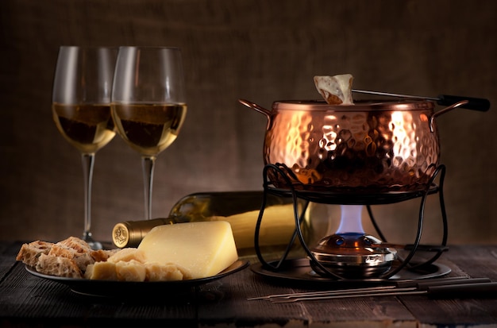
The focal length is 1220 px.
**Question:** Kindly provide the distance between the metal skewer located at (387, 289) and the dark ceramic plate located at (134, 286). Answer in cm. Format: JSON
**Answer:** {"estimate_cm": 24.8}

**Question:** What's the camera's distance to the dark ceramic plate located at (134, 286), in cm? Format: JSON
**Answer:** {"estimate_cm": 112.6}

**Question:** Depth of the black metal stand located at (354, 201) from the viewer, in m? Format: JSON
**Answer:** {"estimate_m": 1.195}

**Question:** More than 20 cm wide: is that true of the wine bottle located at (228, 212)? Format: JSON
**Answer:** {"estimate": false}

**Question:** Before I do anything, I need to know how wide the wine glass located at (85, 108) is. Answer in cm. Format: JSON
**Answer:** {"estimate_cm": 6.7}

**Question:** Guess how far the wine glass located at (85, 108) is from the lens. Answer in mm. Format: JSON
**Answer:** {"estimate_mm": 1429}

